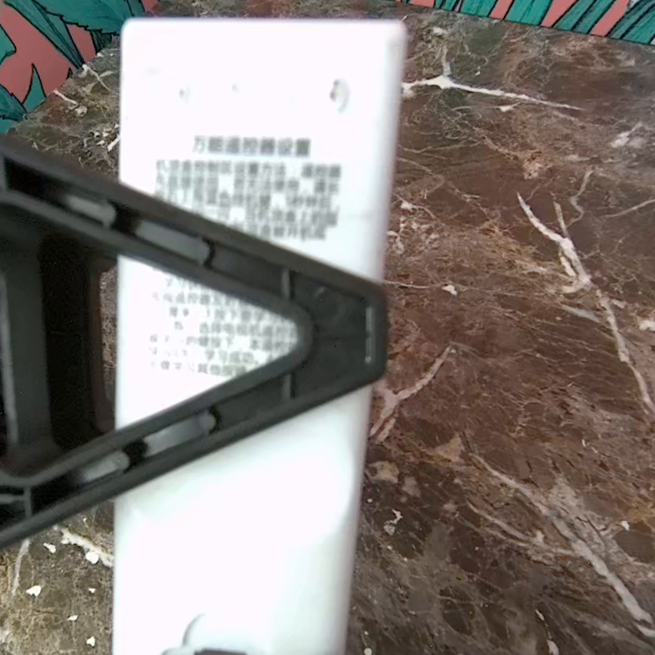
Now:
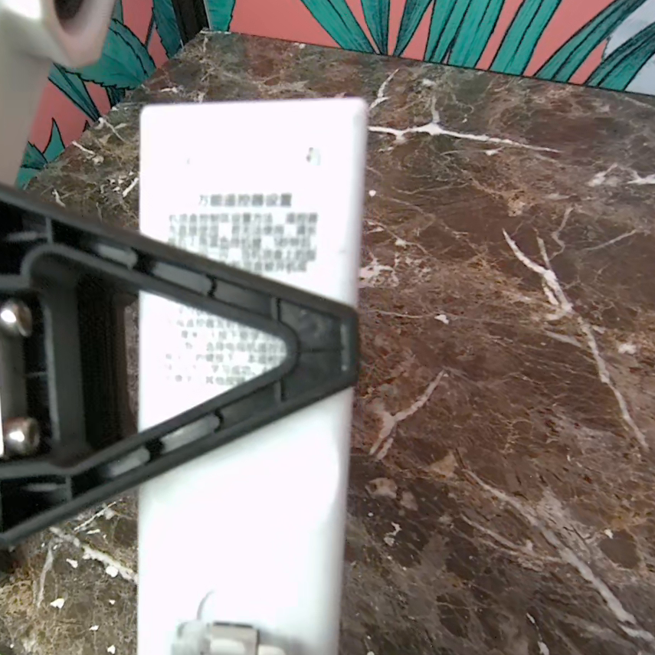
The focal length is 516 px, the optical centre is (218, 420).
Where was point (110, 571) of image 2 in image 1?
[90, 557]
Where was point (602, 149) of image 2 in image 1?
[626, 107]
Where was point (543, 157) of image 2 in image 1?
[562, 115]
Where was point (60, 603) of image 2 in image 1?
[36, 590]
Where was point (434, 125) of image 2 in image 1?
[445, 77]
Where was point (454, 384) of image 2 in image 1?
[462, 361]
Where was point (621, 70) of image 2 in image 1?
[648, 20]
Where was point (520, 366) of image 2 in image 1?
[533, 342]
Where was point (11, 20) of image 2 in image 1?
out of view
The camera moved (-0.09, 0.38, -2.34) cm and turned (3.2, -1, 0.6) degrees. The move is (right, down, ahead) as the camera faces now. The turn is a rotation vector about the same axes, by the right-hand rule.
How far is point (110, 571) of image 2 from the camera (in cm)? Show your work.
Same point in image 1: (90, 557)
Lens distortion: small, but non-square pixels can throw off triangulation
Depth ~ 30.9 cm
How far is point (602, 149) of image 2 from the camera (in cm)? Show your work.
Same point in image 1: (626, 107)
Lens distortion: small, but non-square pixels can throw off triangulation
Depth ~ 38.1 cm
